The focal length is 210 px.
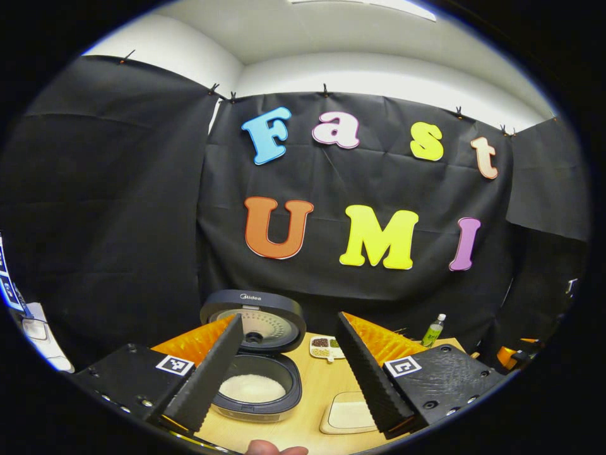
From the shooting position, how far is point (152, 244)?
0.666 m

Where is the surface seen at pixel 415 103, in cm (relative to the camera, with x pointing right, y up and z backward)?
(60.6, 74.8, -75.4)

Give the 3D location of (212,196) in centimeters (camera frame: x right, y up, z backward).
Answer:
(-43.5, 17.2, -89.0)

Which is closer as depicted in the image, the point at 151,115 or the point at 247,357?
the point at 247,357

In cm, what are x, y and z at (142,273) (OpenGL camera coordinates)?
(-66.4, -21.7, -61.7)

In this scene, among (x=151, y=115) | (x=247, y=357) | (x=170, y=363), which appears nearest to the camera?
(x=170, y=363)

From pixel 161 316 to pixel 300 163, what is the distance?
1.041m

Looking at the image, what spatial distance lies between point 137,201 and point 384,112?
3.935 feet

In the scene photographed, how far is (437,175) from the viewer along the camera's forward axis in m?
0.763

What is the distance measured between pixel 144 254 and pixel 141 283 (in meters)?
0.144

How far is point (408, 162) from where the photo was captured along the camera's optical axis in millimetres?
780

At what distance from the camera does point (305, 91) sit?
0.848m

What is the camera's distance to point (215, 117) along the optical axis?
0.900 m

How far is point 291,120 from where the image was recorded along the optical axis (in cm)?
87.8

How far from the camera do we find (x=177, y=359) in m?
0.061

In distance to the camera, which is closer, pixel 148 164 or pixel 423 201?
pixel 148 164

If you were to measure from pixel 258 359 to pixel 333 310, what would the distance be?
0.496 metres

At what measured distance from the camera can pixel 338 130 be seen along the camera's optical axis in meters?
0.832

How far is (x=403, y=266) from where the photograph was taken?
786 mm

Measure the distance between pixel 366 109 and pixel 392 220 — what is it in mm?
632

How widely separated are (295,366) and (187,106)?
1.223m

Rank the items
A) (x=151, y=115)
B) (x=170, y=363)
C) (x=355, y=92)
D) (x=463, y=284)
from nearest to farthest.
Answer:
(x=170, y=363), (x=151, y=115), (x=463, y=284), (x=355, y=92)

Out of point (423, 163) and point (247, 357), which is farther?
point (423, 163)
